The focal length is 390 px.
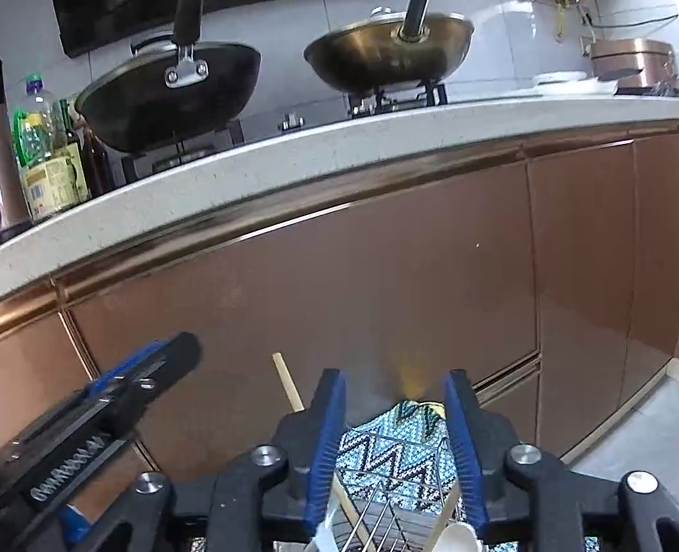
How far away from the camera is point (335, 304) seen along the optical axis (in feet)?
1.364

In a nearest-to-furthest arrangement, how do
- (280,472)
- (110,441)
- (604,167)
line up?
1. (280,472)
2. (110,441)
3. (604,167)

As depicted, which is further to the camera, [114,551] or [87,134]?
[87,134]

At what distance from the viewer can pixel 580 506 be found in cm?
5.6

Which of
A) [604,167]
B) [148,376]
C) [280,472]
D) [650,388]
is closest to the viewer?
[280,472]

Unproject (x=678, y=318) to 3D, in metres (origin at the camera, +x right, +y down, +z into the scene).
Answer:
(0.894, 0.112, 0.755)

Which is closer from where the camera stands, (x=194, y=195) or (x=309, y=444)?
(x=309, y=444)

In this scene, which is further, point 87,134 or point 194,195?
point 87,134

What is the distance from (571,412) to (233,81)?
0.842m

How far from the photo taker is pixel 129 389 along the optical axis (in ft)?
0.450

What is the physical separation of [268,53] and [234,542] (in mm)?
972

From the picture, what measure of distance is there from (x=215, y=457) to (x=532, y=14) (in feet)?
4.822

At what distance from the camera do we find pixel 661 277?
2.168 ft

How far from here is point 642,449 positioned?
0.685 meters

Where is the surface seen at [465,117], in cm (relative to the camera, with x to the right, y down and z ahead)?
(13.6, -17.9, 39.9)

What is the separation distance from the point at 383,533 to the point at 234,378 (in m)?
0.224

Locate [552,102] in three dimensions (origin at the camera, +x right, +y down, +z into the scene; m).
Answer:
(0.277, -0.237, 0.433)

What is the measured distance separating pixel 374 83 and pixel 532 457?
2.235 feet

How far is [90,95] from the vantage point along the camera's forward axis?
442mm

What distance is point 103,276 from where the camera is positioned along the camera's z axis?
328mm

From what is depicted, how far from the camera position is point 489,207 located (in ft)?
1.472

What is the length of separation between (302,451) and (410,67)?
0.658 metres

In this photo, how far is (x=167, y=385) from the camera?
161 mm
